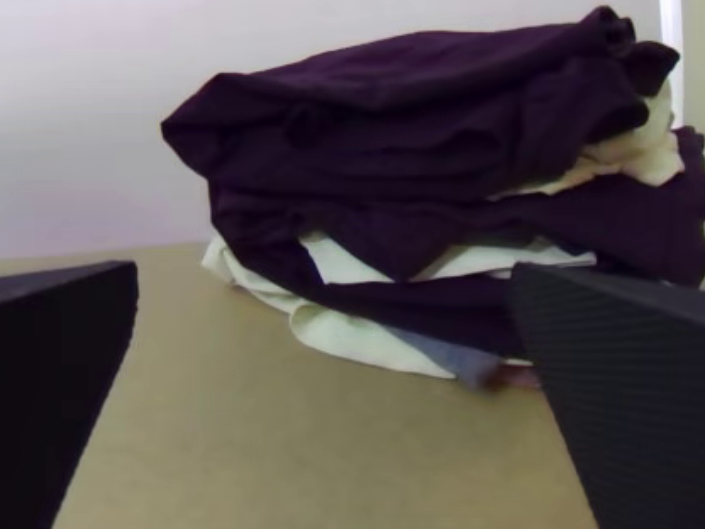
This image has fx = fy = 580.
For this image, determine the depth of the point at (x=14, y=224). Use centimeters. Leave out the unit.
62.6

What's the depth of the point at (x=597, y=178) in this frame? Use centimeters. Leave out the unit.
26.8

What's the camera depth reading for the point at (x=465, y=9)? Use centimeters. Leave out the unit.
59.7

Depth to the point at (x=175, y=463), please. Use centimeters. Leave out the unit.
28.0

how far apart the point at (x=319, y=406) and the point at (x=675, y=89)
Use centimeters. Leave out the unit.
64.2

